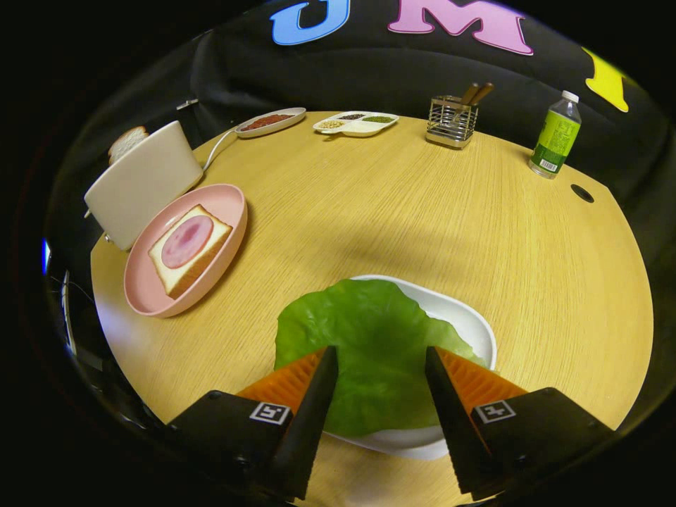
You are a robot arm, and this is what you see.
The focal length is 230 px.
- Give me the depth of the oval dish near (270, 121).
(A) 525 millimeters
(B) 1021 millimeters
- (A) 525 millimeters
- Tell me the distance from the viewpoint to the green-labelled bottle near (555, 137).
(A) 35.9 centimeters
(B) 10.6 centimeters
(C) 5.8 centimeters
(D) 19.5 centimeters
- (D) 19.5 centimeters
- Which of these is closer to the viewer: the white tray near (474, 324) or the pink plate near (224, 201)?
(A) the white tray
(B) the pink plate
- (A) the white tray
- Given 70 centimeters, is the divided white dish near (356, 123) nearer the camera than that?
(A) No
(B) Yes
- (B) Yes
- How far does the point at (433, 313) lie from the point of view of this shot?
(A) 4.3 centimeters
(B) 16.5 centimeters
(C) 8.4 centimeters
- (B) 16.5 centimeters
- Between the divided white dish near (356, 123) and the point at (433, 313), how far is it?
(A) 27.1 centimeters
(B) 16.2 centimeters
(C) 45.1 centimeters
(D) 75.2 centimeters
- (C) 45.1 centimeters
